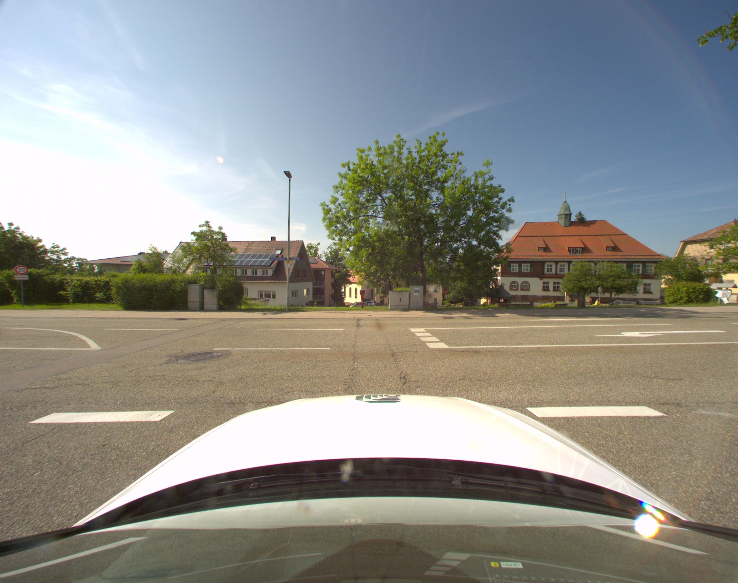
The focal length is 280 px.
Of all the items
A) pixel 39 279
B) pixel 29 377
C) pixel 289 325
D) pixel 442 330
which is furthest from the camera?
pixel 39 279

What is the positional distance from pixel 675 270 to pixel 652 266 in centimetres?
881

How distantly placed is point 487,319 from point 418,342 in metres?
6.11

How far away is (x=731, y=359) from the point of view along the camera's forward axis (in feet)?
19.3

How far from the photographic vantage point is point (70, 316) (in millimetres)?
15493

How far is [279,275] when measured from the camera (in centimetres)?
3929

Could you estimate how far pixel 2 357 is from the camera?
20.9 feet

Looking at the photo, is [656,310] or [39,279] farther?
[39,279]

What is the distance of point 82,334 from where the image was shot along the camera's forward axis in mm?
9194

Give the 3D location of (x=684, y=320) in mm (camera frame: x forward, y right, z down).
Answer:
(12212, 13730, 1322)

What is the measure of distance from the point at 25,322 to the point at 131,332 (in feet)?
27.0

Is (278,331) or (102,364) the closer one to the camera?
(102,364)

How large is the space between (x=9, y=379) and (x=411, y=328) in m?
9.36

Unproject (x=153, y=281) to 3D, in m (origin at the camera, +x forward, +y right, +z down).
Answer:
(16.33, -13.04, -0.50)

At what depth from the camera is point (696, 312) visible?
50.6 ft

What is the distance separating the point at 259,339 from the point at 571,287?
5210 centimetres

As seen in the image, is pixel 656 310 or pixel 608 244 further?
pixel 608 244

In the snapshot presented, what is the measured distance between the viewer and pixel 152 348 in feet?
23.5

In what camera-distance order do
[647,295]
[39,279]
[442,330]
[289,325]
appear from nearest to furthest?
[442,330], [289,325], [39,279], [647,295]

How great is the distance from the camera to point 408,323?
37.4 feet

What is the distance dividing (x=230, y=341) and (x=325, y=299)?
5593 cm

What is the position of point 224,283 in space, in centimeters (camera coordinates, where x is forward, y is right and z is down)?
(1604, -871, -34)

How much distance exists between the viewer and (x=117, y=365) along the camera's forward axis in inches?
219
